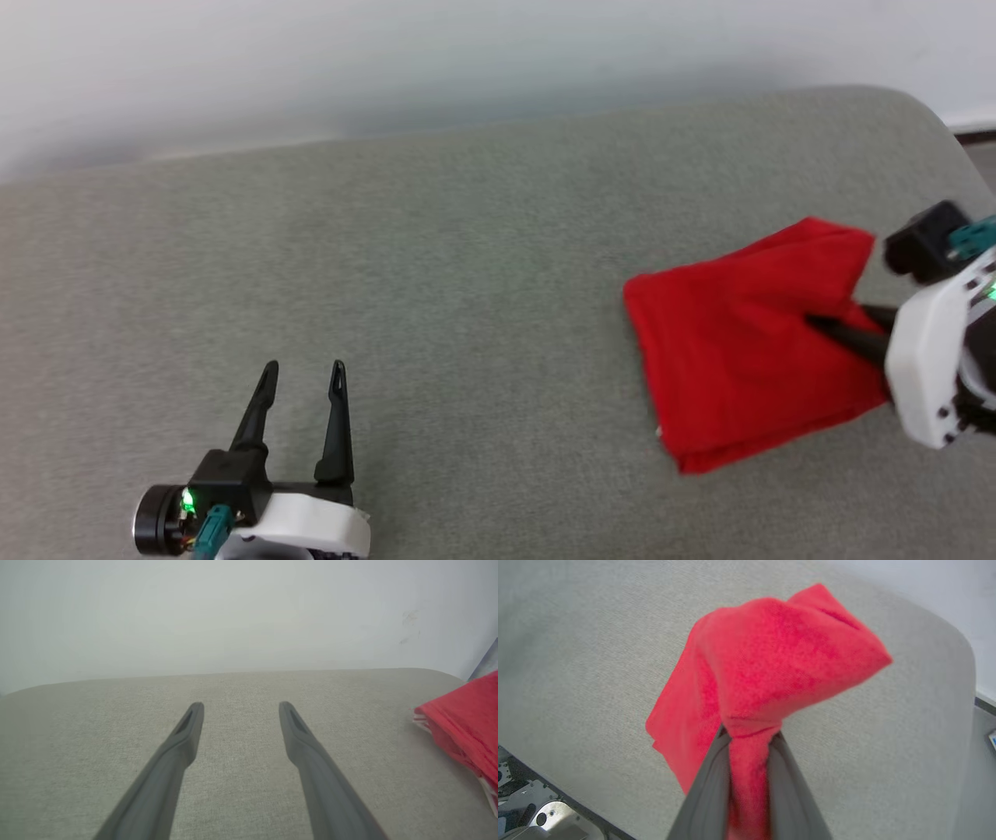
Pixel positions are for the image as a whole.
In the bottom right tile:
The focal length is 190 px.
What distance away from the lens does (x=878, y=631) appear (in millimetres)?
275

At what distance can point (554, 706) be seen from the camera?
0.774 ft

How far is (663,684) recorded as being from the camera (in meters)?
0.237

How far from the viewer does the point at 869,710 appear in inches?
9.56

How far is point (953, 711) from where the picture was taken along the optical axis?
25.3 centimetres

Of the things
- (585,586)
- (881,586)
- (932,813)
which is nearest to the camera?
(932,813)

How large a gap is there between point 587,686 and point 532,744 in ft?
0.351

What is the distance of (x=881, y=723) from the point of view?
0.240 metres

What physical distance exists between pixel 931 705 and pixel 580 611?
1.667 ft

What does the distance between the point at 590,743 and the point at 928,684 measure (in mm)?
457

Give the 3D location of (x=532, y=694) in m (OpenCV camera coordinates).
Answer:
(-0.283, -0.001, 0.239)

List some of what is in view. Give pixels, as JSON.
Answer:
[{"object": "red cloth", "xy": [778, 660]}]

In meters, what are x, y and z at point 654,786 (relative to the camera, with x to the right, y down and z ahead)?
(-0.107, 0.106, 0.221)

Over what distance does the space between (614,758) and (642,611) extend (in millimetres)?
199

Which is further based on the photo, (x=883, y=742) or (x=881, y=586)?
(x=881, y=586)

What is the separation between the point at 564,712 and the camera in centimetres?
23.5

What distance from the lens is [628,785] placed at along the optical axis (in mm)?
224

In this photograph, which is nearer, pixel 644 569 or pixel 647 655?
pixel 647 655
